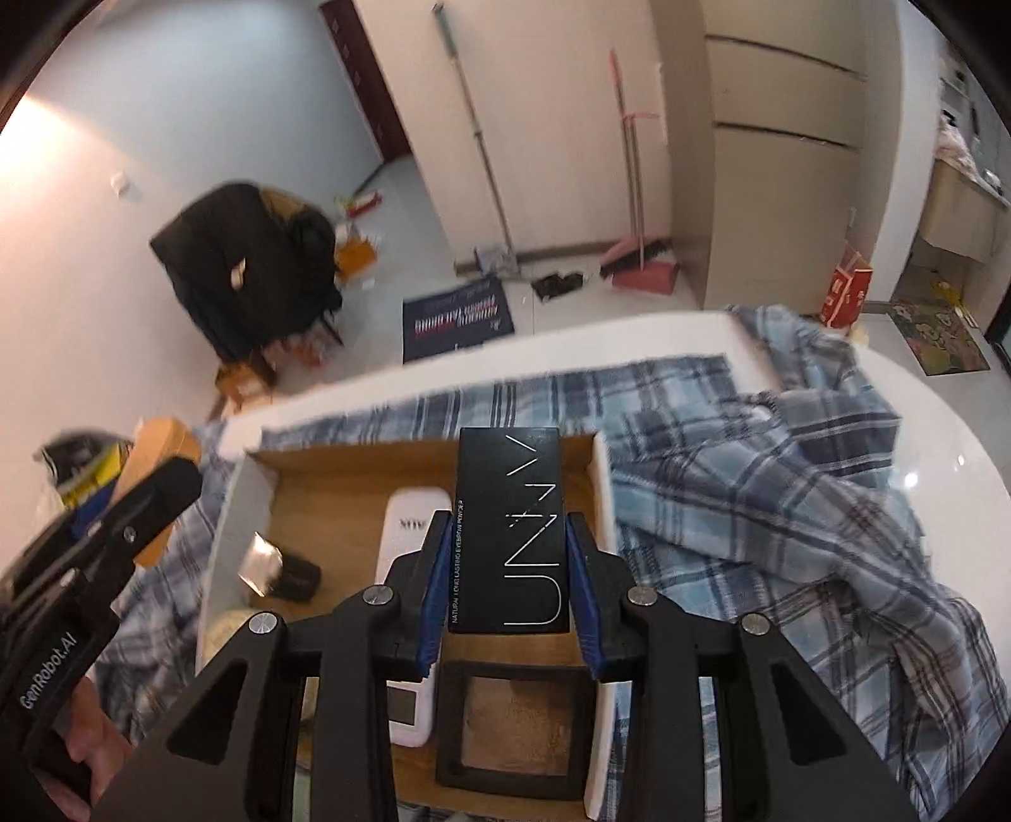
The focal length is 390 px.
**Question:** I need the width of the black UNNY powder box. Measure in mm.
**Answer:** It's about 33 millimeters across.

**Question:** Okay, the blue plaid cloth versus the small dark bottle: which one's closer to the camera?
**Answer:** That would be the blue plaid cloth.

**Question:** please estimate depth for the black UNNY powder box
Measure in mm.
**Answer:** About 112 millimeters from the camera.

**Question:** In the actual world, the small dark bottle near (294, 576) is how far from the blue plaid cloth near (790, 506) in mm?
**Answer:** 270 millimeters

